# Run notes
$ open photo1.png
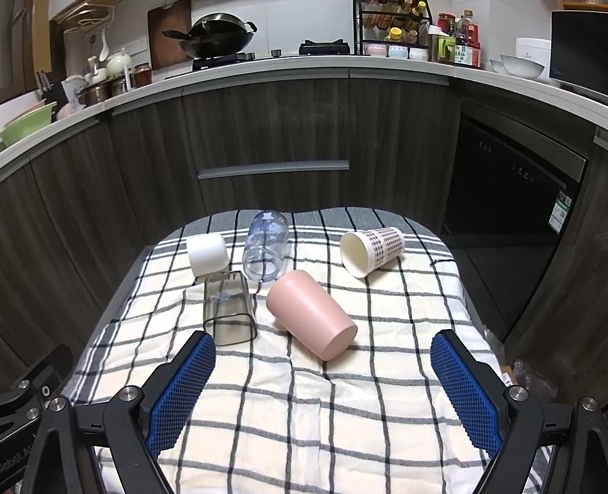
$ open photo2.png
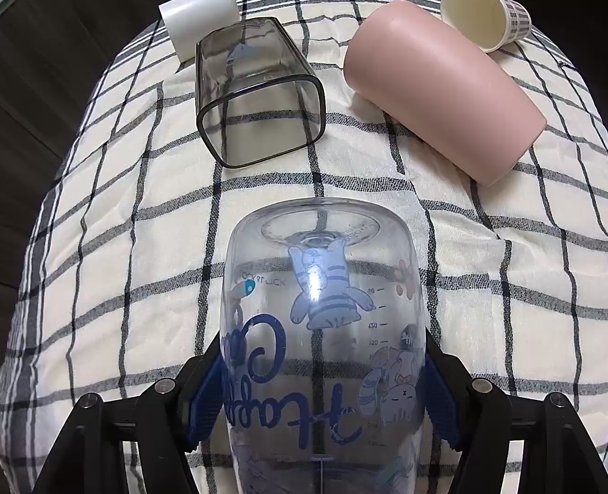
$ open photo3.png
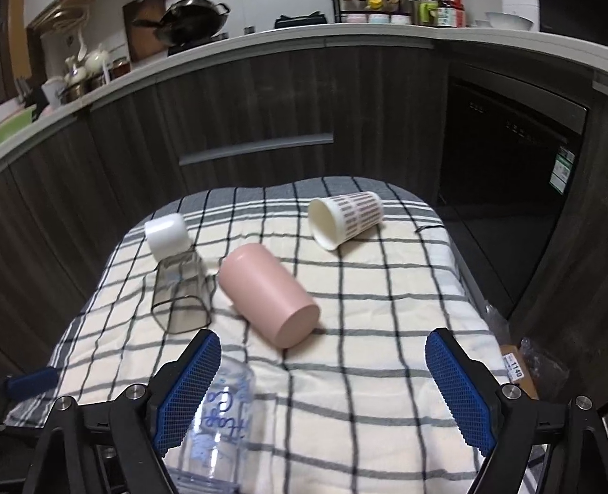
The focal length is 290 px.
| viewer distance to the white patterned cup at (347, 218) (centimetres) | 37 |
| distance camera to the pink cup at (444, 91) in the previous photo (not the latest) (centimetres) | 11 |
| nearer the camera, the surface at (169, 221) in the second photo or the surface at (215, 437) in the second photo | surface at (215, 437) in the second photo |
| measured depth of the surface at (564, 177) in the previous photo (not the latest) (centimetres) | 14 |
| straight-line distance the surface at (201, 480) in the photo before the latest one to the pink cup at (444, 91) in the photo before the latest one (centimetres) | 24 |
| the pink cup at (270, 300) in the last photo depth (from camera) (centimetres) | 27 |
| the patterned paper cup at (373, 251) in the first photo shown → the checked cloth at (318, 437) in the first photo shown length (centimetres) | 27 |
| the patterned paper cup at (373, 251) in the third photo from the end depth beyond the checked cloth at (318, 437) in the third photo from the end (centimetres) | 17 |
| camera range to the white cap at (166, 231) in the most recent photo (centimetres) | 40 |
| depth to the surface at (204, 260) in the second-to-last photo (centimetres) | 15 |
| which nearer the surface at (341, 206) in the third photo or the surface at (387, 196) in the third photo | surface at (341, 206) in the third photo |
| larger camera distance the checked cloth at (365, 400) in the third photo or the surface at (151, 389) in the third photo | checked cloth at (365, 400) in the third photo |
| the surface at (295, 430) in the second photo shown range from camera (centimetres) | 6 |
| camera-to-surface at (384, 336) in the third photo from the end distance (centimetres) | 36 |
